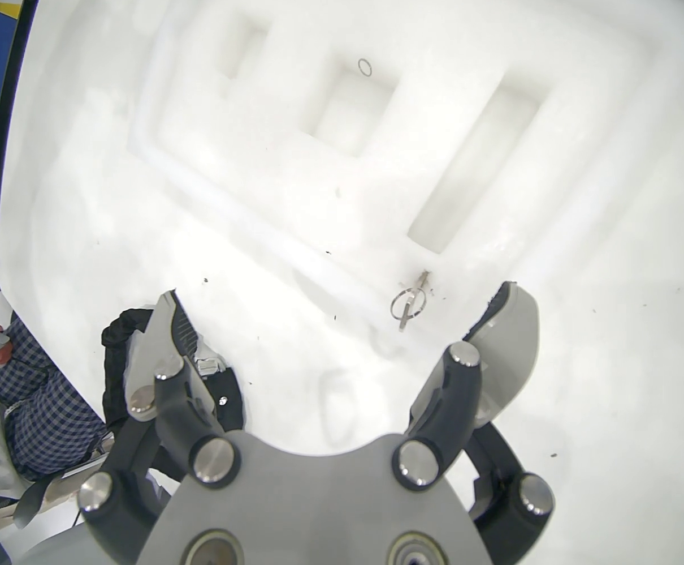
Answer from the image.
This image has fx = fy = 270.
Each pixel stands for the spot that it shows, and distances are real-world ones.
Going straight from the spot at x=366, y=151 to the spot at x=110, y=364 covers 35.8 centimeters.
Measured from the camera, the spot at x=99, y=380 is 33.8 centimeters away.
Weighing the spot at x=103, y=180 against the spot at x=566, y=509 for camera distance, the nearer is the spot at x=566, y=509.
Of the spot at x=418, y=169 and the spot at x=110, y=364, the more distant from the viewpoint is the spot at x=110, y=364.
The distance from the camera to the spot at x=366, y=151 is 16.5 centimeters.
